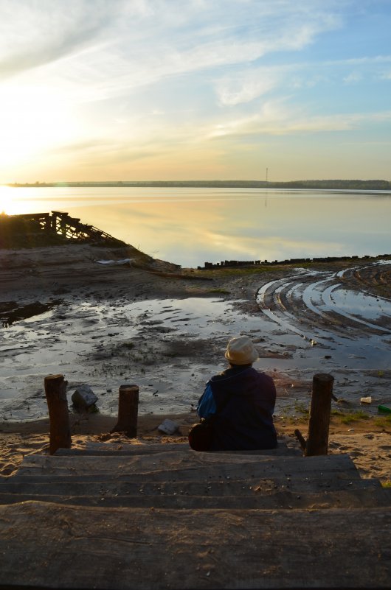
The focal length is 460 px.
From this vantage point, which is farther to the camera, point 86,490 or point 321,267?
point 321,267

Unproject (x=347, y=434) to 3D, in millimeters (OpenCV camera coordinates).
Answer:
(2929, 2695, 8836)

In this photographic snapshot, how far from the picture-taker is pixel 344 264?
103 feet

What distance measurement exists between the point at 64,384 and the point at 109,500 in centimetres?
364

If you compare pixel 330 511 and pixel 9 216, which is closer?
pixel 330 511

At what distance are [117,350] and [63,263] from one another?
1452 cm

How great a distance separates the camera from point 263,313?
19.0 meters

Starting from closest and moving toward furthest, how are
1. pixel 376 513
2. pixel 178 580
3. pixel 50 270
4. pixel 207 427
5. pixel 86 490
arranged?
pixel 178 580 → pixel 376 513 → pixel 86 490 → pixel 207 427 → pixel 50 270

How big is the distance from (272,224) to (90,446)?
74051 millimetres

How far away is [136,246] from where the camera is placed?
5334 cm

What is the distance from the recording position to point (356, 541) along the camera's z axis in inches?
103

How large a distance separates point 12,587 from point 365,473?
525cm

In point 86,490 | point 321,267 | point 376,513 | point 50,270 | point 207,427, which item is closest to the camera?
point 376,513

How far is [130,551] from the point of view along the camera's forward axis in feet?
8.55

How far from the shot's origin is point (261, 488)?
3.64 m

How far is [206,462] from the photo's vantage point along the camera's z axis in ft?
14.8

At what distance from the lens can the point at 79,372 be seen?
12695mm

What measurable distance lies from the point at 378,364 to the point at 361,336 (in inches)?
102

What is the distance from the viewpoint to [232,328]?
16891mm

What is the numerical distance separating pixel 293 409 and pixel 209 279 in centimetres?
1617

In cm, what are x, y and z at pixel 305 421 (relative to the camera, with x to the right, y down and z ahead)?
(231, 267, 969)

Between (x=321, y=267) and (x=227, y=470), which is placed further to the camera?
(x=321, y=267)

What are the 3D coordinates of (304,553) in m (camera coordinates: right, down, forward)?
(0.60, 1.44, 2.55)
